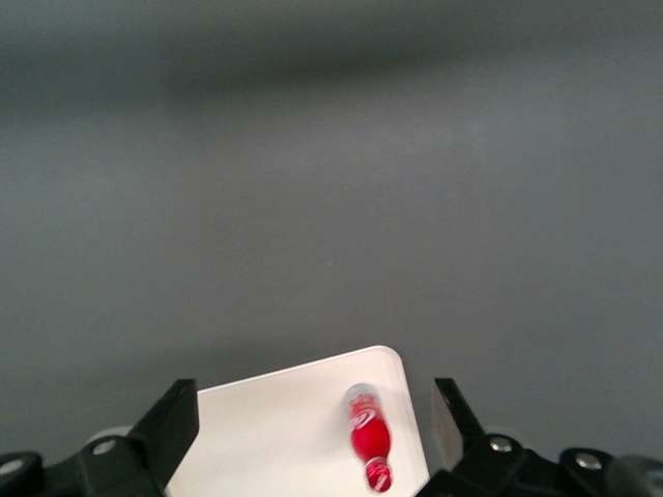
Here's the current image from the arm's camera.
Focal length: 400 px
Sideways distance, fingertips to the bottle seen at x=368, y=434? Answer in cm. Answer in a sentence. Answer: With respect to the gripper tips, the lateral displacement of the bottle seen at x=368, y=434 is 4.7cm right.
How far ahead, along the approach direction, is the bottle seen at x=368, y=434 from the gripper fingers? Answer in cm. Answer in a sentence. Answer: Measured along the approach axis, the fingertips are short of the bottle seen at x=368, y=434 by 29.9cm.
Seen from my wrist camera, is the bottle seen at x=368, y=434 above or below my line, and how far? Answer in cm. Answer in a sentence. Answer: The up/down move of the end effector in its own frame that lines it up with the bottle seen at x=368, y=434 is 21.0cm down.
